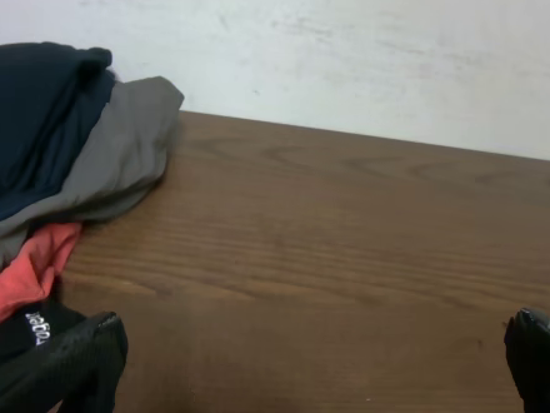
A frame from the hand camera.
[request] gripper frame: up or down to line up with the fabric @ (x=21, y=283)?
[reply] down
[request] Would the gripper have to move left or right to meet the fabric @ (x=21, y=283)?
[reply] left
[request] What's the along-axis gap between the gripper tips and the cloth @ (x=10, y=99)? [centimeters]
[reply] 29.0 cm
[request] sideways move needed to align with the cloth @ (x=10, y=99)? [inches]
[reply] 10.9 in to the left
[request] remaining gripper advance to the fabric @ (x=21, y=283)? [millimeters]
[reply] 120 mm
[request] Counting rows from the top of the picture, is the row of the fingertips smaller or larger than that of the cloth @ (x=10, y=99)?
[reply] larger
